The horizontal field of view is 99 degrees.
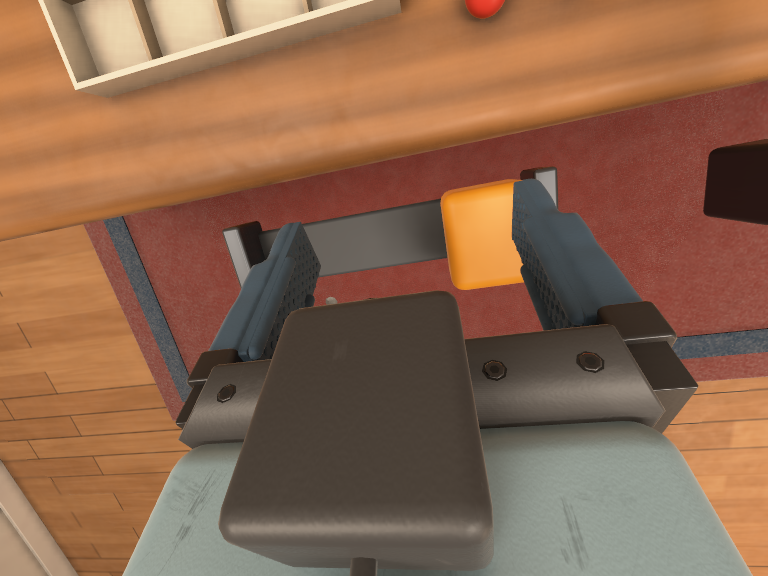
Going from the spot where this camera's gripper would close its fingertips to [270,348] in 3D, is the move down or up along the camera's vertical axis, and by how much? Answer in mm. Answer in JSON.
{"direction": "down", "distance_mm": 49}

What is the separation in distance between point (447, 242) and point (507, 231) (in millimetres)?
37

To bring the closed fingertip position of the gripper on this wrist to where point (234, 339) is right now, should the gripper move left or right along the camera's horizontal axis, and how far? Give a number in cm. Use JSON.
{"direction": "left", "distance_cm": 5.8}

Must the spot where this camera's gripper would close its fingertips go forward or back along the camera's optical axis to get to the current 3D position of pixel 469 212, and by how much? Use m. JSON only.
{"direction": "forward", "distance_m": 0.046}

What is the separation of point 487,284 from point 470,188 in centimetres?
6.2

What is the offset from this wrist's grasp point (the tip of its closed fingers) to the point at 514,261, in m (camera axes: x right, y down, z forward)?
(0.071, 0.011, 0.052)

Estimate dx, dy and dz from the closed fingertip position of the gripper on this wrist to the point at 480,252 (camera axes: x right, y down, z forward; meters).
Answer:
(0.050, 0.006, 0.052)

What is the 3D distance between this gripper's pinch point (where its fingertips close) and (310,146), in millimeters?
170

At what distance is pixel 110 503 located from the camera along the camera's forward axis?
5.641 ft

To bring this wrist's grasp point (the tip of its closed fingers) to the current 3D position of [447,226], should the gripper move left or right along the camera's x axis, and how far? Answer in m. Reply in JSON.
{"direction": "right", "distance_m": 0.030}

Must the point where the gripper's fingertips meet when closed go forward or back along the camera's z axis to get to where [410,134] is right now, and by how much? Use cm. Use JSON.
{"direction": "forward", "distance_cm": 11.2}

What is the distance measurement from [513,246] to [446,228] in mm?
42

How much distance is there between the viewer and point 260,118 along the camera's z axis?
277 mm

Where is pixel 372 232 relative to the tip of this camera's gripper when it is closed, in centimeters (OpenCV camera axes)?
(-2.0, -2.0, 12.9)

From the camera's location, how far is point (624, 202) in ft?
3.098

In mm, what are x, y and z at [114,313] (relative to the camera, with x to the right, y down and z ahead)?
(-1080, 102, 1325)

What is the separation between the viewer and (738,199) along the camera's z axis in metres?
0.224

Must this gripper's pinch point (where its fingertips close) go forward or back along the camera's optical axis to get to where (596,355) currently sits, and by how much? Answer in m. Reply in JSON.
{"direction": "back", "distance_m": 0.091}

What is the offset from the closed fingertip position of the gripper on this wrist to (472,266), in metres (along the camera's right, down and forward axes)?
(0.046, 0.014, 0.056)

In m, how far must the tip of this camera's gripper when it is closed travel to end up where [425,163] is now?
0.898
